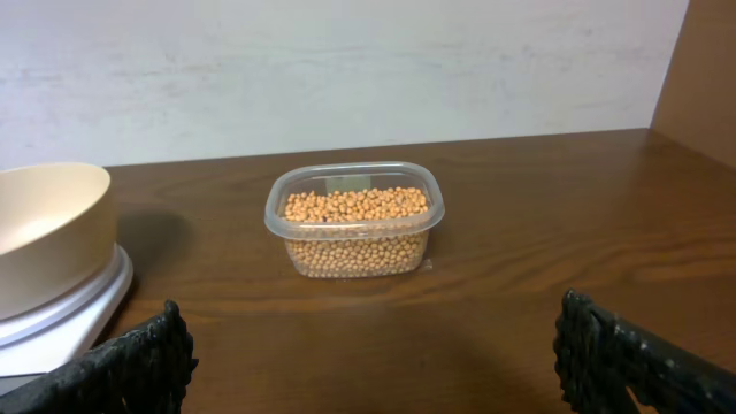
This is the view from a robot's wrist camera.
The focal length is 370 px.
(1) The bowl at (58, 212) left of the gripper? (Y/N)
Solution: Y
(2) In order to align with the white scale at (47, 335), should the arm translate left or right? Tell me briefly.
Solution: From what I can see, left.
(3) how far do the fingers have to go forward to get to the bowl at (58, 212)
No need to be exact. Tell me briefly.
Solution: Roughly 250 millimetres.
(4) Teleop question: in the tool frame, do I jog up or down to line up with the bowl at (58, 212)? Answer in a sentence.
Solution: Move down.
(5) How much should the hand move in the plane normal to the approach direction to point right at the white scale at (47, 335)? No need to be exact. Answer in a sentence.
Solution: Go 242 millimetres left and 136 millimetres down.
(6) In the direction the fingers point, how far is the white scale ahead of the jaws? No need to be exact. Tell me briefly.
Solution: Approximately 141 millimetres.
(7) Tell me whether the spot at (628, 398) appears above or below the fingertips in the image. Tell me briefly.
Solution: In the image, the spot at (628, 398) is below the fingertips.
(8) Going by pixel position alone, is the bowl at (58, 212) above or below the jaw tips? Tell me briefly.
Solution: In the photo, the bowl at (58, 212) is above the jaw tips.
